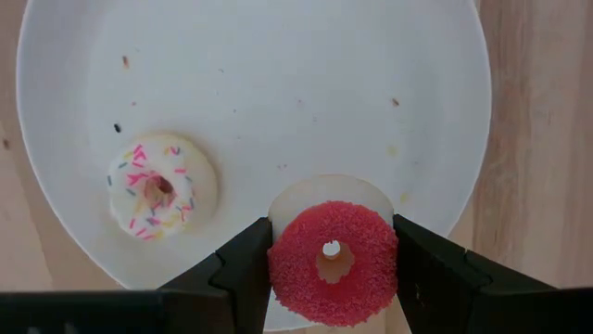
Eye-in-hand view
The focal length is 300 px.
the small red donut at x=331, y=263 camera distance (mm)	90
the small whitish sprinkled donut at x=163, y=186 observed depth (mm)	134
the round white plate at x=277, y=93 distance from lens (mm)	139
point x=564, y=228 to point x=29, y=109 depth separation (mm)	29
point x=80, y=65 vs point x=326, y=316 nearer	point x=326, y=316
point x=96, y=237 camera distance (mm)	136
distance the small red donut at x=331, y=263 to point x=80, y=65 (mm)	136
